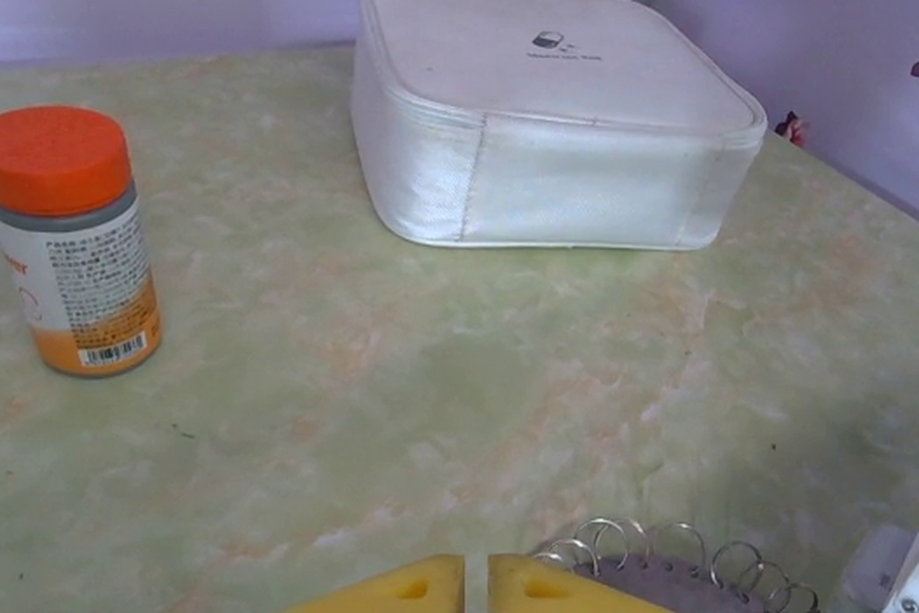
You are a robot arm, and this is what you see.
How far apart sideways are the gripper tips and the white box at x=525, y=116, and in what direction?
1: left: 2.4 cm 2: right: 2.4 cm
2
how far till the fingertips are even with the white box
1: 32.7 cm 2: 22.7 cm
1
